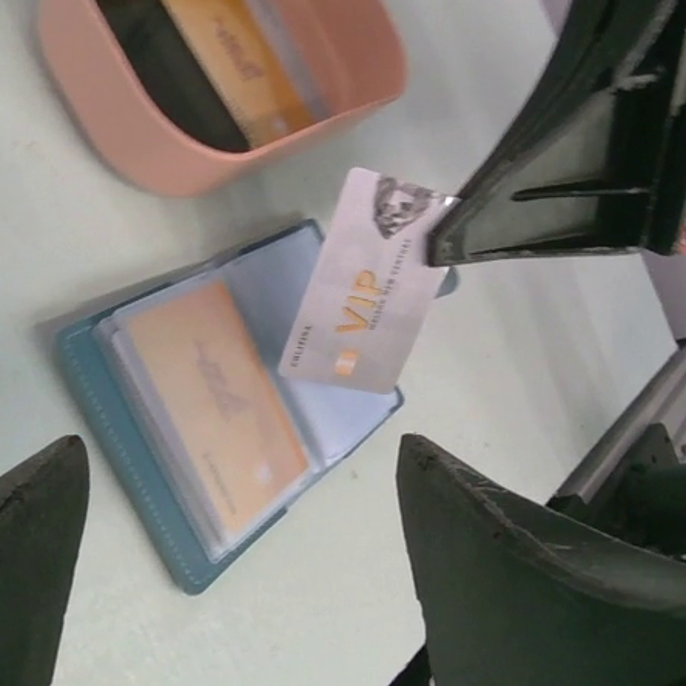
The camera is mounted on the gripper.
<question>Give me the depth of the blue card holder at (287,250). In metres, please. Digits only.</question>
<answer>0.298</answer>
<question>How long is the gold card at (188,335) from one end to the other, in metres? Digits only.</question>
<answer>0.088</answer>
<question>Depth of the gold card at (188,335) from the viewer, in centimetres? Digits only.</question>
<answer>24.9</answer>
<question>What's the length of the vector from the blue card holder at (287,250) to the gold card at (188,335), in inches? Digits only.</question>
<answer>3.0</answer>
